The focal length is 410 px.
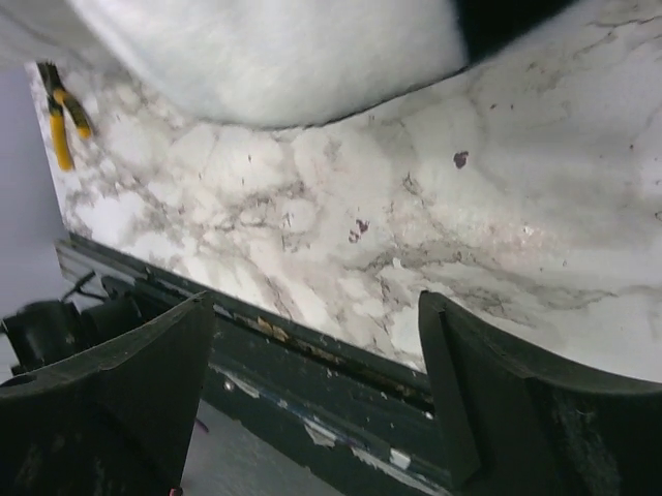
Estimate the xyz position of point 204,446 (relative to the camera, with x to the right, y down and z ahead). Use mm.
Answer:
(-169, 254, 521)

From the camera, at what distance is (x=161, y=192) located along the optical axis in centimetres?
42.3

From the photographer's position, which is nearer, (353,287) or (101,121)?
(353,287)

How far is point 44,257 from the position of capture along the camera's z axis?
2.242 feet

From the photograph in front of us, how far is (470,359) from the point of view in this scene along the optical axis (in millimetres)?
97

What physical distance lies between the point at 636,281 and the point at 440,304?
0.114 m

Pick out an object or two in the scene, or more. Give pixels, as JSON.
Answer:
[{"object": "pillow", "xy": [279, 52]}]

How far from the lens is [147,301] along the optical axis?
504mm

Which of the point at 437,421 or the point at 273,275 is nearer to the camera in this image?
the point at 437,421

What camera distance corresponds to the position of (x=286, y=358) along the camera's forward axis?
1.191 ft

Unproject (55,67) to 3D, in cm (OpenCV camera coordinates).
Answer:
(-35.4, -23.3, 50.7)

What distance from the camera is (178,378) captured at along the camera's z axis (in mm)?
114

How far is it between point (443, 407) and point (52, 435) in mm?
98

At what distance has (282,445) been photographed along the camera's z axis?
39.9 cm

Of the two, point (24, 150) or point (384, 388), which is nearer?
point (384, 388)

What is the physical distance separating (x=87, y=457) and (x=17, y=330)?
445mm

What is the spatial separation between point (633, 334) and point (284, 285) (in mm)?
234

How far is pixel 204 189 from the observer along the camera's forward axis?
0.372m
